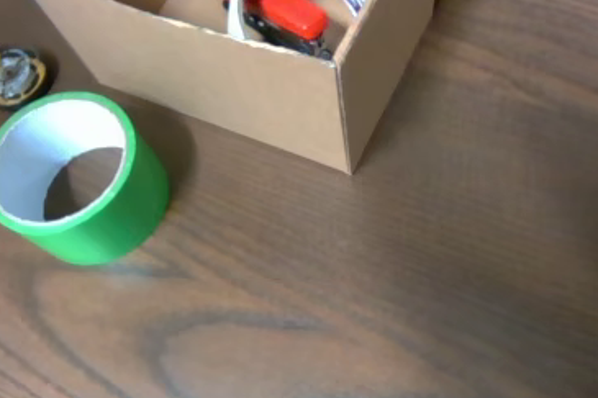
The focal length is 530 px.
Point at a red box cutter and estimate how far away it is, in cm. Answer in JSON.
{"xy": [290, 10], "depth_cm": 31.7}
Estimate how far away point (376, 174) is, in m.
0.321
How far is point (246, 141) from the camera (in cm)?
33.7
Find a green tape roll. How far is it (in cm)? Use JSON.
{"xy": [67, 125], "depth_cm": 31.8}
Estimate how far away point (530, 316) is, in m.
0.283
